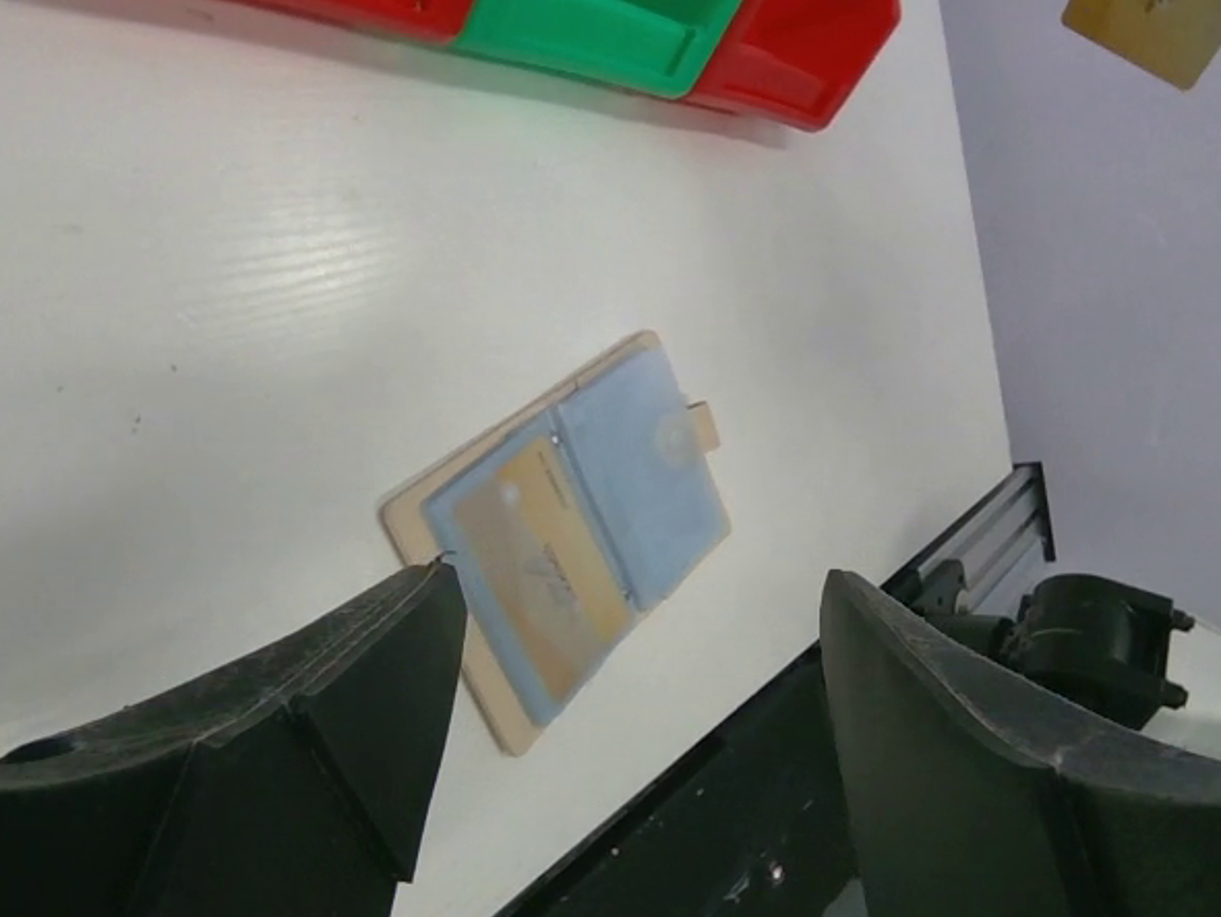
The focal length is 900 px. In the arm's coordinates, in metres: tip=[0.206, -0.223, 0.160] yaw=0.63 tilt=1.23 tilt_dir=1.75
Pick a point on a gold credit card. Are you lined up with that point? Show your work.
Gold credit card: pixel (1157, 23)
Spot straight below the gripper: (225, 589)
Offset right in the image: about 0.202 m
Offset up in the image: about 0.188 m
Image right, in the arm's axes = (cos(yaw), sin(yaw)) = (cos(0.63), sin(0.63)) = (0.808, 0.589)
Image up, in the arm's axes = (-sin(yaw), cos(yaw)) = (-0.589, 0.808)
Move = offset right * image right + offset up * image up = 0.202 * (0.808, 0.589) + 0.188 * (-0.589, 0.808) = (0.052, 0.271) m
Target = tip + move = (0.206, -0.223) + (0.052, 0.271) = (0.258, 0.048) m
Length of the move = sqrt(0.052^2 + 0.271^2) = 0.276 m
Lined up (within 0.02 m)? 0.276 >= 0.02, so no
